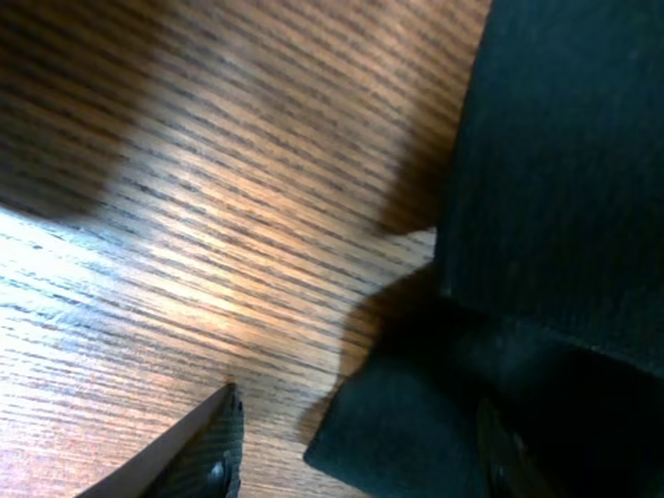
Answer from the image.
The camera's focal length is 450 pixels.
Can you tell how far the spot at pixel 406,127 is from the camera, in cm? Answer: The camera is 7.5 centimeters from the spot at pixel 406,127.
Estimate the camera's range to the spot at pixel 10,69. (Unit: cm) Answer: 6.6 centimeters from the camera.
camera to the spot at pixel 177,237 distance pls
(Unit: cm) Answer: Somewhere near 8.0 centimeters.
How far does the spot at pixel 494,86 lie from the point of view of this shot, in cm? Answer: 7.3 centimeters from the camera.
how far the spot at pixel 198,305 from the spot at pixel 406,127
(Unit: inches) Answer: About 2.0 inches apart.
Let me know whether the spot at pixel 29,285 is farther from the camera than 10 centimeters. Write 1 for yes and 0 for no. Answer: 0
